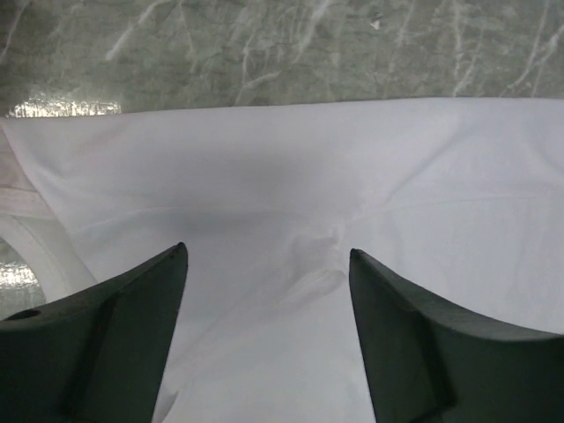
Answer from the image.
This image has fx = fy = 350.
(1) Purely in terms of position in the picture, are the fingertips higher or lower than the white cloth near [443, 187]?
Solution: lower
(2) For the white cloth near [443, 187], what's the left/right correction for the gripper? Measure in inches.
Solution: 6.2 in right
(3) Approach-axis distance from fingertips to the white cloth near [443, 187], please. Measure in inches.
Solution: 5.8 in
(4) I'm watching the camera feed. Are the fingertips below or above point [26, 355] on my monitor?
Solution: above
